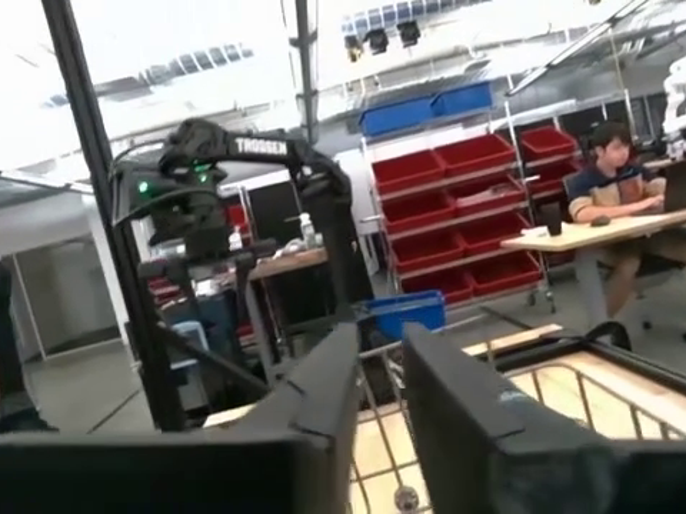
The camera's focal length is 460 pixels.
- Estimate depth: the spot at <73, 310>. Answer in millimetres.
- Approx. 4801 mm.
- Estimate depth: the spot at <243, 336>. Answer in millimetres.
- Approx. 2849 mm.
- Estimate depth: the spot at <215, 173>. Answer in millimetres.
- Approx. 646 mm.
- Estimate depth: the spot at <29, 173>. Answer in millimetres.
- Approx. 4828 mm.
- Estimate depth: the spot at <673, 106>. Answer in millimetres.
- Approx. 2997 mm.
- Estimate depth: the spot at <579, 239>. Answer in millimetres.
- Approx. 2173 mm.
